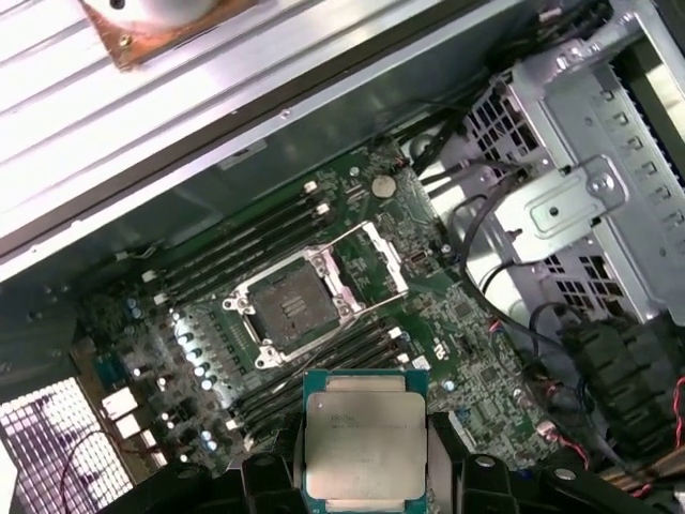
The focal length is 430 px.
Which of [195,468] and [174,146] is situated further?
[174,146]

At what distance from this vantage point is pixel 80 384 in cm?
31.2

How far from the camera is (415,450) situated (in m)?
0.151

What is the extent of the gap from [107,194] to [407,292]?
236mm

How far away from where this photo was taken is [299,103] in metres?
0.208

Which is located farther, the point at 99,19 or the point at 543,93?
the point at 99,19

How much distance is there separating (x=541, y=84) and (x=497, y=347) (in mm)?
206

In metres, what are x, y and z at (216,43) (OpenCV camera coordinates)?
(-0.112, -0.197, 0.378)

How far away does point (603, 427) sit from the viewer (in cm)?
35.0

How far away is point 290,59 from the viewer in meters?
0.378

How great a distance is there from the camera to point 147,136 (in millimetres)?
373

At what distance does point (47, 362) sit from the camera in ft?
0.906

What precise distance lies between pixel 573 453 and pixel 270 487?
0.336 m

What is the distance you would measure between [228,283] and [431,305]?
0.171m

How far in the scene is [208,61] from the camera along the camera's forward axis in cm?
37.7

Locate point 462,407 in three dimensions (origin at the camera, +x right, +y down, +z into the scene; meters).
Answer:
(0.102, 0.122, 0.356)

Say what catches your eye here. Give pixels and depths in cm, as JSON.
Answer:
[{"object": "cpu", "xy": [364, 441], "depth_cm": 15.0}, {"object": "socket", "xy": [286, 304], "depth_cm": 35.2}]

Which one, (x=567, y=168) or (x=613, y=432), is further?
(x=613, y=432)
